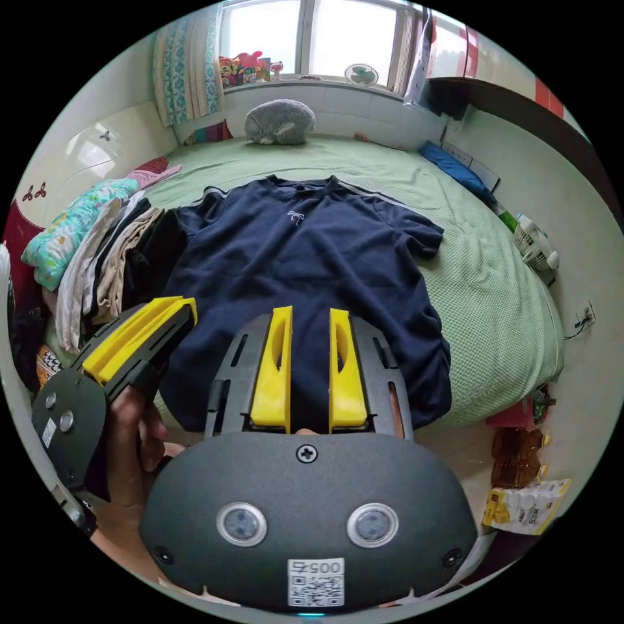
Between the spot at [274, 220] and the spot at [250, 257], what's closest to the camera? spot at [250, 257]
Do you think the spot at [451, 309] or the spot at [194, 220] is closer to the camera? spot at [451, 309]
How far apart, point to point, are the spot at [250, 257] and the spot at [194, 220] (meters)? A rough figure will do. Digits only. 0.24
Where along the depth axis is the spot at [423, 258], counting from the camera (meters)? A rough figure will do. Digits only. 0.35
Find the depth of the spot at [446, 275]. (in meters) A rough figure will do. Digits only. 0.34
